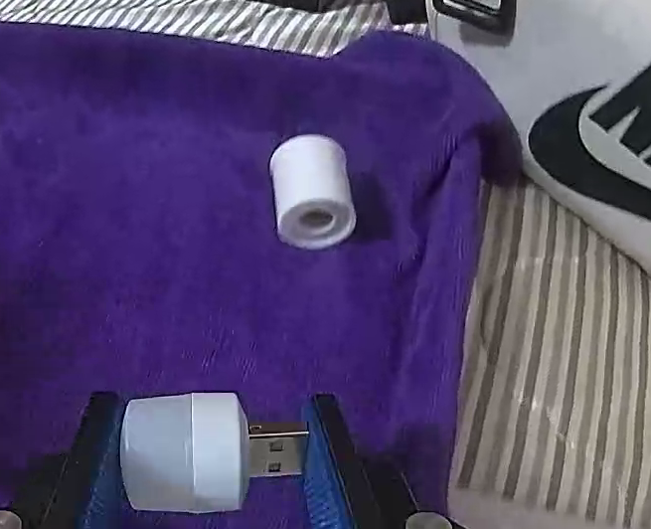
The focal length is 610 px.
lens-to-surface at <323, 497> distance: 93 millimetres
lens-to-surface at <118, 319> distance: 206 millimetres
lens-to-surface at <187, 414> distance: 106 millimetres
